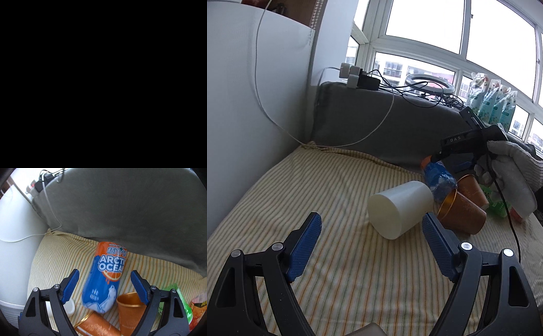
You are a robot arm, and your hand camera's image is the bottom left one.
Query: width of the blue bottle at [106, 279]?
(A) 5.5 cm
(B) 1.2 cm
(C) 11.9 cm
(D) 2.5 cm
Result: A
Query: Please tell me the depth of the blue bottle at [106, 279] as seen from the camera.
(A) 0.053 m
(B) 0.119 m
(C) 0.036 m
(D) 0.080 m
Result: B
